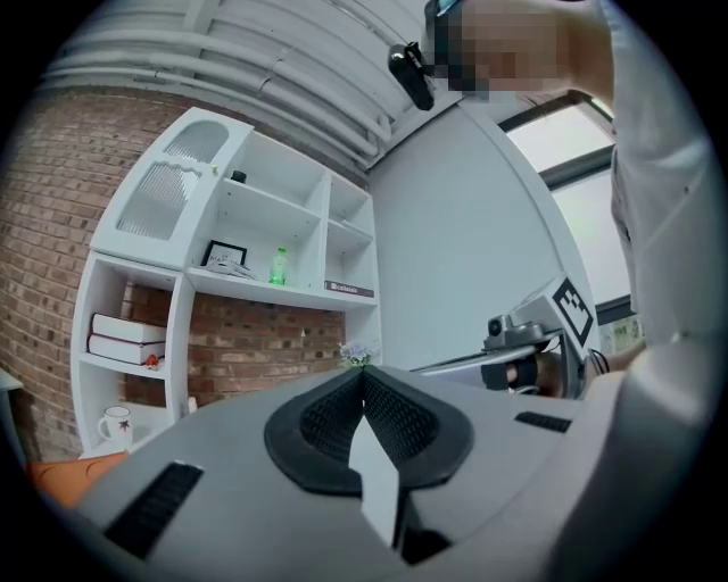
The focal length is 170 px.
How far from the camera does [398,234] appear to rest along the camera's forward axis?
1191 millimetres

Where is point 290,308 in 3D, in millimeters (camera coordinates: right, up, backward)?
(-337, -115, -787)

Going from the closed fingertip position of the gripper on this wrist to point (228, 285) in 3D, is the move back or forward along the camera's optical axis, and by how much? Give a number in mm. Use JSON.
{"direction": "forward", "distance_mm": 319}

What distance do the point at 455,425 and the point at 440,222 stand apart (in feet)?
3.69

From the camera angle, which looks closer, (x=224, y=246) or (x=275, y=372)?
(x=224, y=246)

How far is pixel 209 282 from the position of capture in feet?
1.30

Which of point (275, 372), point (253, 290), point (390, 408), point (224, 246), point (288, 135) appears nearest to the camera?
point (390, 408)

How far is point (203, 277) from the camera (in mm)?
361

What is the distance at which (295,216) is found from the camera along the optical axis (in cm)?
63.5

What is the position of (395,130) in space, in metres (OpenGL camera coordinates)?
(0.300, 1.347, -1.176)

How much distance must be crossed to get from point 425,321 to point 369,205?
0.75 metres

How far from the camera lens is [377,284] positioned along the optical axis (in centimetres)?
79.6

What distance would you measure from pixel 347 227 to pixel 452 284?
62.2 cm

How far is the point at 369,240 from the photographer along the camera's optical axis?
842 mm

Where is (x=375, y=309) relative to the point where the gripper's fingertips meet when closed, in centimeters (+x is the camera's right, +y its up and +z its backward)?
(6.0, -5.9, -65.0)

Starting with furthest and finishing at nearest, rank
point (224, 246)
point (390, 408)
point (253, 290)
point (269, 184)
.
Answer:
point (269, 184) > point (224, 246) > point (253, 290) > point (390, 408)

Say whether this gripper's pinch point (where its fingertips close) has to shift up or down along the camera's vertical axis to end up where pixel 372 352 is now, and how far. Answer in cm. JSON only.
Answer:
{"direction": "down", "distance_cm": 22.6}

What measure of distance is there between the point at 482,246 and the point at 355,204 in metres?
0.76

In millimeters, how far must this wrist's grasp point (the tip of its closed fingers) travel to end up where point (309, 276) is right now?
563

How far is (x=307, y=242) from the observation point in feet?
2.32

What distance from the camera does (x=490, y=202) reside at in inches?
30.02

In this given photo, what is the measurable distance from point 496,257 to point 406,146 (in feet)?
4.22

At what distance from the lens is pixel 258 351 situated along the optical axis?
2.101ft

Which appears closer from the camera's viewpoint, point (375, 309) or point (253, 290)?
point (253, 290)

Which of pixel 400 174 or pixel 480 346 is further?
pixel 400 174

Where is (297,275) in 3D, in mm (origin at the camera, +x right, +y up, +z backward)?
(-274, 39, -718)

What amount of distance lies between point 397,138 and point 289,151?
1106mm
